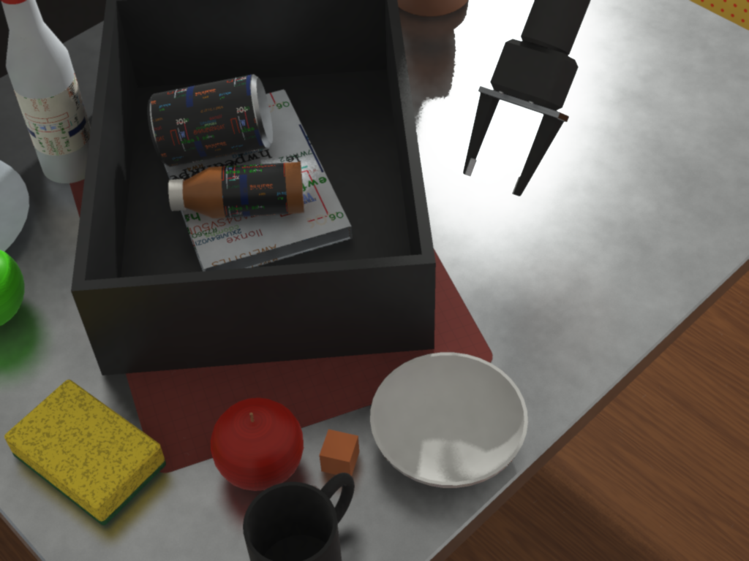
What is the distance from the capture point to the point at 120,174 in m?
1.134

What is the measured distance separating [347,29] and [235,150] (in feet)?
0.682

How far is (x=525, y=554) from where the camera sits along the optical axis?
1595mm

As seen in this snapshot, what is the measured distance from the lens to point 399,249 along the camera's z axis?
111.1 cm

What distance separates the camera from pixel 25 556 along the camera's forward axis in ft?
5.298

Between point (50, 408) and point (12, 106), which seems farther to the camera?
point (12, 106)

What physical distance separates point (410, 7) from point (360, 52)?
119 millimetres

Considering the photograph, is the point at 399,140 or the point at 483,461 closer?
the point at 483,461

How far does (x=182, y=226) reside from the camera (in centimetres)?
113.9

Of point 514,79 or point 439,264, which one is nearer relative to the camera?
point 514,79

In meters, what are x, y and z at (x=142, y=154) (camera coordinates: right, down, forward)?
(-0.244, -0.133, 1.207)

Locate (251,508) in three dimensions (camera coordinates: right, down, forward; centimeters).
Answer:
(-9.1, 16.8, 84.6)

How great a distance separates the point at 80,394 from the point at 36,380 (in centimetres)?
7.3

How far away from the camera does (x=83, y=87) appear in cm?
128.5

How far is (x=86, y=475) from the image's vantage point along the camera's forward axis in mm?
927

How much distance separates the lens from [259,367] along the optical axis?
1.030 m

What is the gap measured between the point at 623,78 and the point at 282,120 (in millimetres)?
381
